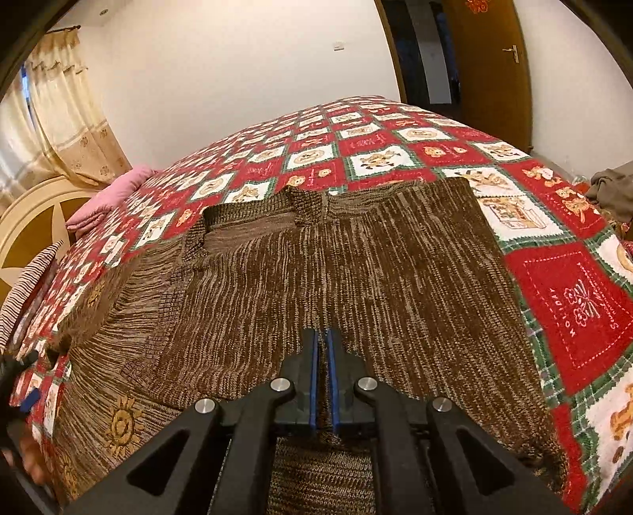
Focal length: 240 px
The spot at (249, 389): more than 0.051 meters from the lens or not? Yes
How far back from the lens is the pink folded cloth near (115, 194)? [metres] Just the number. 0.853
How far away does the brown knitted sweater near (325, 269) sit from the point where this was shot? [metres] Just the number. 0.146
Quick one: how much further out is the spot at (358, 103) than the spot at (196, 315)? [metres] Just the number. 0.462
Between the spot at (397, 294) and the spot at (494, 379), which is nearer the lens? spot at (494, 379)
